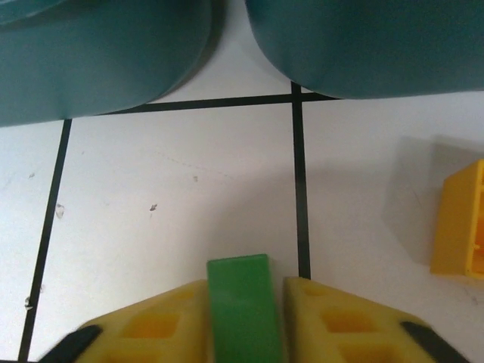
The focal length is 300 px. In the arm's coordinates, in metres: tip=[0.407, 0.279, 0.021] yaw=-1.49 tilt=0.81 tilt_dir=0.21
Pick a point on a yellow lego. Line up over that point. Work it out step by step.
Yellow lego: pixel (459, 234)
Going straight down, the gripper lands at: (248, 294)
Gap right in the picture: about 0.062 m
Gap up in the picture: about 0.015 m
Picture right, in the arm's axes = (cos(yaw), sin(yaw)) = (cos(-1.49), sin(-1.49)) = (0.081, -0.997)
Picture up, in the arm's axes = (-sin(yaw), cos(yaw)) = (0.997, 0.081)
Move = gap right * picture right + gap up * picture up = 0.062 * (0.081, -0.997) + 0.015 * (0.997, 0.081) = (0.020, -0.061) m
Goal = tip + move = (0.407, 0.279) + (0.020, -0.061) = (0.427, 0.218) m
Distance to move = sqrt(0.020^2 + (-0.061)^2) = 0.064 m
Lined up before the move (within 0.02 m)? 0.064 >= 0.02, so no
